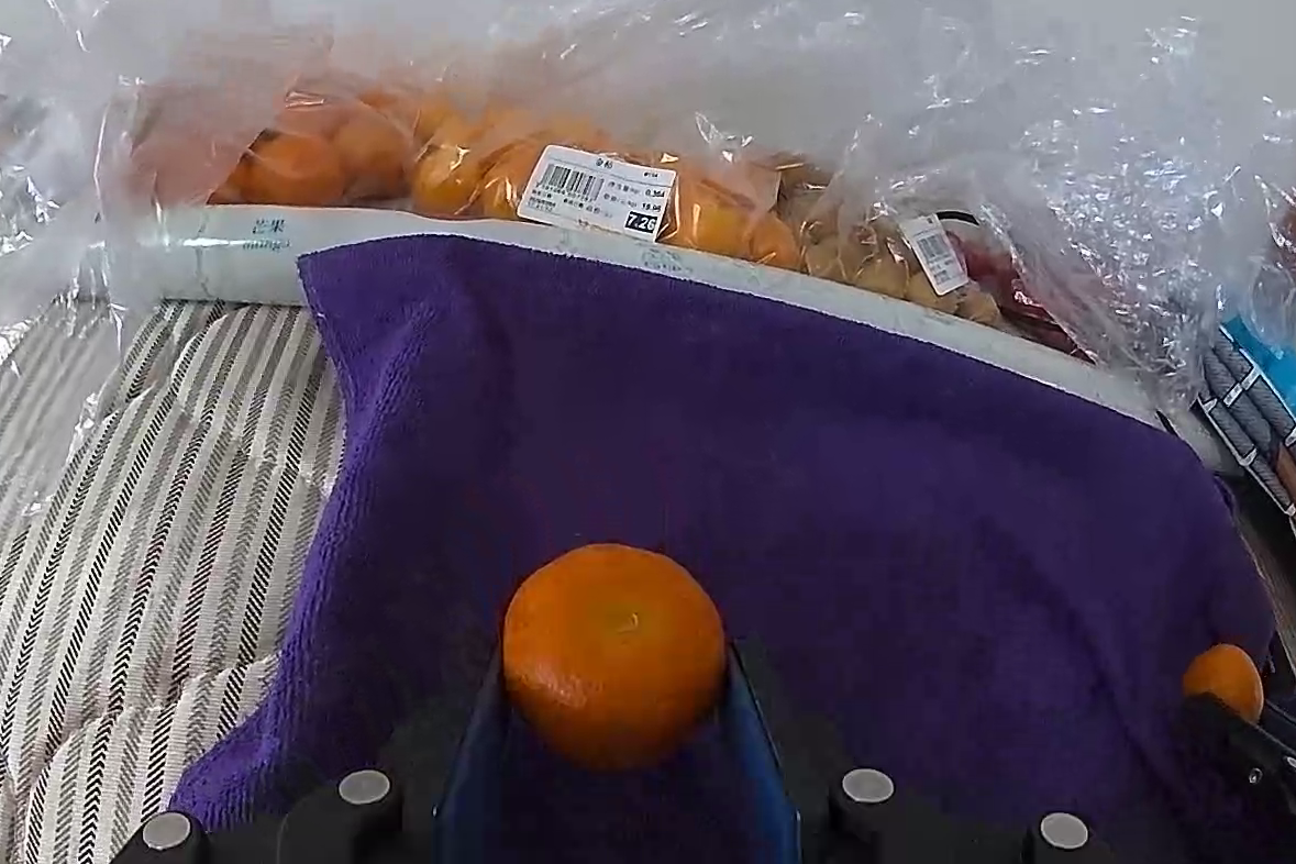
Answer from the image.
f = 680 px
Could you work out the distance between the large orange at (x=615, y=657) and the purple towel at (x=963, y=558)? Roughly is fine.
approx. 14 cm
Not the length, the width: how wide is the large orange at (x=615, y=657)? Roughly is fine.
approx. 4 cm
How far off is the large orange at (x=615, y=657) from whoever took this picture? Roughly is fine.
approx. 11 cm
